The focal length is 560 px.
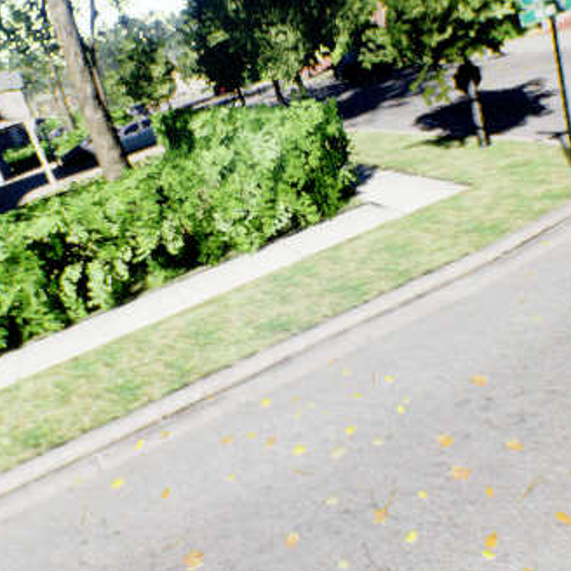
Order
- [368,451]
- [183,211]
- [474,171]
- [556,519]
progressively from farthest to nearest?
[474,171] → [183,211] → [368,451] → [556,519]

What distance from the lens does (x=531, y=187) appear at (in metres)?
7.68

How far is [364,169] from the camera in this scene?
11.3 meters

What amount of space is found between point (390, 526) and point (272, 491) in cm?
93

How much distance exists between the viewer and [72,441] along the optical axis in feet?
17.7

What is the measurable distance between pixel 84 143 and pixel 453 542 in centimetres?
3177

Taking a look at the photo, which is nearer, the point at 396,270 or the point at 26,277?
the point at 396,270

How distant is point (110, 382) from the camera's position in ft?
20.4

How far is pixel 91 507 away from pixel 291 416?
175cm

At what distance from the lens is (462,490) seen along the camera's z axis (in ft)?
12.2

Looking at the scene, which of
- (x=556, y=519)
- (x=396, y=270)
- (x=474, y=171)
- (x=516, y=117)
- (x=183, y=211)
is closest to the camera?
(x=556, y=519)

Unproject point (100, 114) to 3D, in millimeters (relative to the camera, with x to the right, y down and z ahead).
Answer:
(-4620, -4313, 13317)

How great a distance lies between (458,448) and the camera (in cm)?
405

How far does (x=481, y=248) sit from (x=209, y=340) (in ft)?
10.8

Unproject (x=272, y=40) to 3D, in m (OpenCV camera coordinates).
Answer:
(-0.39, -7.11, 15.32)

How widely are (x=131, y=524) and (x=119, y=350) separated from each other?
2863mm

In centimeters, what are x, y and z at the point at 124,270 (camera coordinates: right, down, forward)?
(-256, -29, 880)

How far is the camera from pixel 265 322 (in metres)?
6.39

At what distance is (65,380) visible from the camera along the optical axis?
6.59m

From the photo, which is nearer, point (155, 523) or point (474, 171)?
point (155, 523)

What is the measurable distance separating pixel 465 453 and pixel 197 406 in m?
2.57

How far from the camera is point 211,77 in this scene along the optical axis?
22943mm

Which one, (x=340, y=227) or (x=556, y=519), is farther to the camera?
(x=340, y=227)
